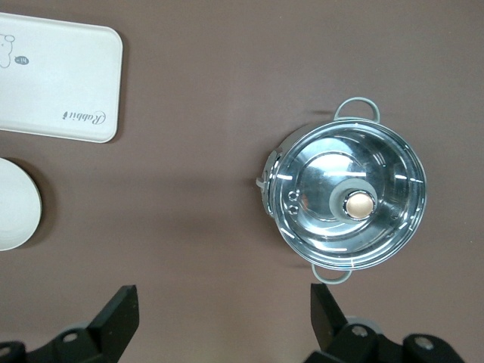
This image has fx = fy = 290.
end effector tip to the pot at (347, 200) distance: 11.6in
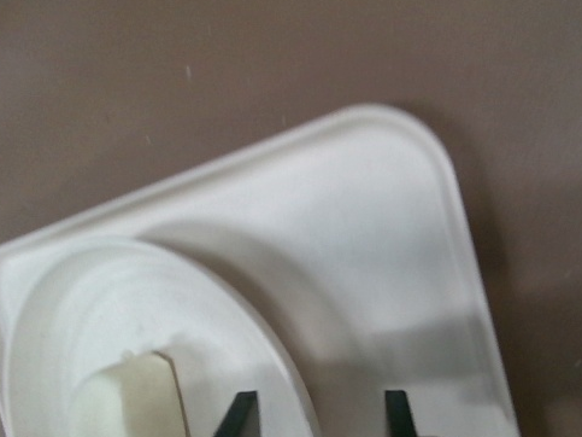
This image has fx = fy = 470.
end effector tip to the bun at (125, 406) distance: 4.3in
